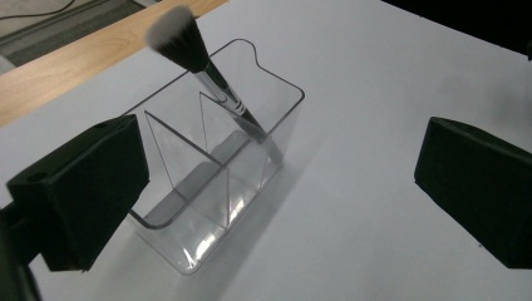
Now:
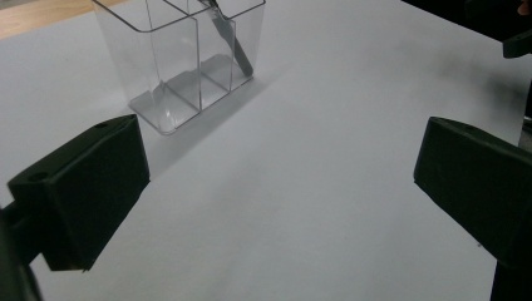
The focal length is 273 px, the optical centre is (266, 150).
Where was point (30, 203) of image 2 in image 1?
on the gripper
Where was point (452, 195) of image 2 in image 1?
on the gripper
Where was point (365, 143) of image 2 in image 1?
[433, 246]
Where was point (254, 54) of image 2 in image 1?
[286, 143]
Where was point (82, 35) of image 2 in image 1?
[67, 124]
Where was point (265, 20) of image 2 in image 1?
[283, 70]
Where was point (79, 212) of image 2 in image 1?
on the gripper
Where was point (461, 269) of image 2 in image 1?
out of view
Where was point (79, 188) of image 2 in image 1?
on the gripper
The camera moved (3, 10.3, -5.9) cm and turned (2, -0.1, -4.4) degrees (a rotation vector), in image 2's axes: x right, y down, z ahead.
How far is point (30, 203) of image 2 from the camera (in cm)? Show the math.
Same point in image 1: it moves with the camera, so can't triangulate
Estimated depth ≈ 5.5 cm
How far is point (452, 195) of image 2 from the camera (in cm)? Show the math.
Same point in image 1: it moves with the camera, so can't triangulate
Estimated depth ≈ 7.6 cm
